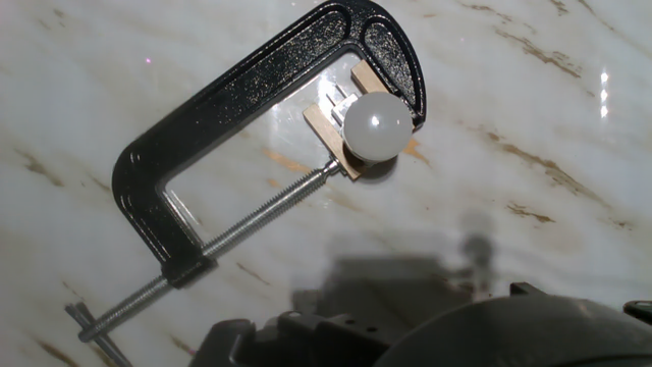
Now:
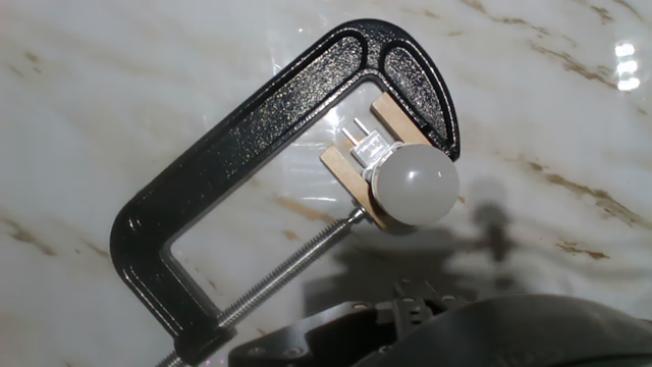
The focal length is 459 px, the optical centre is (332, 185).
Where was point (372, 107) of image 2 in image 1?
[351, 73]
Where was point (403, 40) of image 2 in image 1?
[382, 16]
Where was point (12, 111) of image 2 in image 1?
[36, 57]
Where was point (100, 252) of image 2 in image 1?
[103, 187]
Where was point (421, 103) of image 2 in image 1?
[394, 72]
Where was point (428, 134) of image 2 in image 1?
[398, 98]
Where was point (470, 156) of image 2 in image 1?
[436, 123]
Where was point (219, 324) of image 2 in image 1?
[203, 253]
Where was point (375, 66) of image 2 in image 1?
[356, 37]
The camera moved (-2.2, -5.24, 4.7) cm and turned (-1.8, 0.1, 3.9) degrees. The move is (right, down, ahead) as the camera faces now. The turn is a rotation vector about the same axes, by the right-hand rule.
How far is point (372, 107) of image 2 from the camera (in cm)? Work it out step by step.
Same point in image 1: (351, 73)
Lens distortion: small
Without the rotation = (351, 73) rotated by (1.8, -0.1, -3.9) degrees = (342, 57)
Parallax in y = 57 - 107 = -50 px
Pixels from centre = 57 - 185 = -128 px
Depth = (focal length * move down - pixels from centre * move ahead) / parallax = (459 * (-5.24) - (-128) * 4.7) / (-50) = (-2405.16 - (-601.6)) / (-50) = -1803.56 / (-50) = 36.1 cm
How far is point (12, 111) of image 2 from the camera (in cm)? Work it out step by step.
Same point in image 1: (36, 57)
Lens distortion: small
Without the rotation = (36, 57) rotated by (1.8, -0.1, -3.9) degrees = (24, 62)
Parallax in y = 62 - 111 = -49 px
Pixels from centre = 62 - 185 = -123 px
Depth = (focal length * move down - pixels from centre * move ahead) / parallax = (459 * (-5.24) - (-123) * 4.7) / (-49) = (-2405.16 - (-578.1)) / (-49) = -1827.06 / (-49) = 37.3 cm
